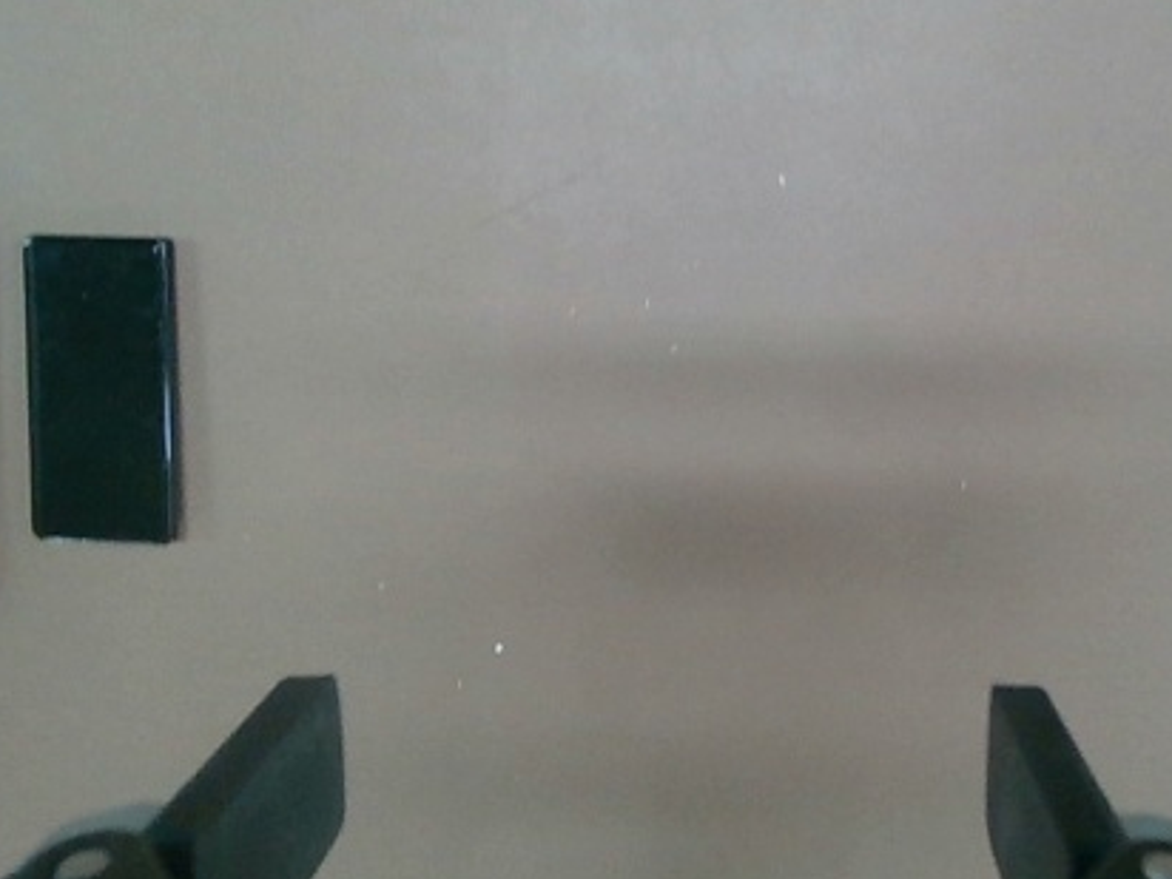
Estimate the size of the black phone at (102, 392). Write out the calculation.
Real size ≈ 15.6 cm
Edges: (98, 238), (107, 539)
Apparent size = sqrt((107 - 98)^2 + (539 - 238)^2) = 301 px
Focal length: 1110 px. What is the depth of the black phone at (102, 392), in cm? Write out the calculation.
Distance = focal length * real size / apparent size = 1110 * 15.6 / 301 = 57.5 cm
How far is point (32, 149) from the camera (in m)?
0.545
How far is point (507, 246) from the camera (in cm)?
55.1
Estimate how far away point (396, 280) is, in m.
0.553
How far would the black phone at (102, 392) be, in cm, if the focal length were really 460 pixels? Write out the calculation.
Distance = focal length * real size / apparent size = 460 * 15.6 / 301 = 23.8 cm
